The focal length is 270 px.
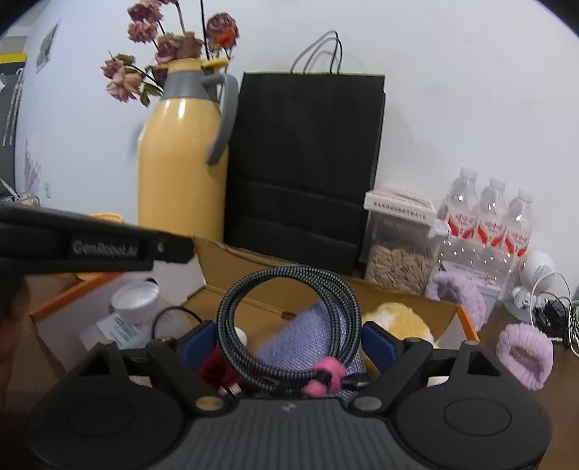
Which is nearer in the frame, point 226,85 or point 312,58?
point 226,85

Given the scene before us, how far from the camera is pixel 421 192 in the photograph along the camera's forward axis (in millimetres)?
436

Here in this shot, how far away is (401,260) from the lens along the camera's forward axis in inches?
14.33

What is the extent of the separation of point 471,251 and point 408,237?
0.505 ft

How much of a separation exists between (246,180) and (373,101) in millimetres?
245

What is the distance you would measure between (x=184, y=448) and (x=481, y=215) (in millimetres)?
493

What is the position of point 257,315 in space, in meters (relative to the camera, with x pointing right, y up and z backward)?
(-0.037, -0.062, -0.301)

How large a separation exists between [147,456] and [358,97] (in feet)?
1.355

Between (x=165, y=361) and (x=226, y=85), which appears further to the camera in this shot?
(x=226, y=85)

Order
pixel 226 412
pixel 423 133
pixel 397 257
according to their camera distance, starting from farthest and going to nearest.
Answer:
pixel 423 133, pixel 397 257, pixel 226 412

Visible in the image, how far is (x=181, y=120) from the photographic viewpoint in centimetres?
29.3

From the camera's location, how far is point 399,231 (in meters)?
0.349

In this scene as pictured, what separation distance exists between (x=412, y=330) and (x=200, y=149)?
1.016 ft

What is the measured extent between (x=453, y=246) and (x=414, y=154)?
177 mm

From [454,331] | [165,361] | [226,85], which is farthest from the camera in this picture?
[226,85]

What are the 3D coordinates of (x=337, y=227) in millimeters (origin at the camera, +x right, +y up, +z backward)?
(71, 50, -400)

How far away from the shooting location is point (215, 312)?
297 millimetres

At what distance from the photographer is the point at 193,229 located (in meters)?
0.350

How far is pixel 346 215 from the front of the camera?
1.274 feet

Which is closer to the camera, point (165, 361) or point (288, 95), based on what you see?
point (165, 361)

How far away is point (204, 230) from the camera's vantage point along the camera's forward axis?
361 mm

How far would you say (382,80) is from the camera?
11.57 inches

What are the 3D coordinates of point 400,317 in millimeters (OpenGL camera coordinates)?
(78, -41, -178)
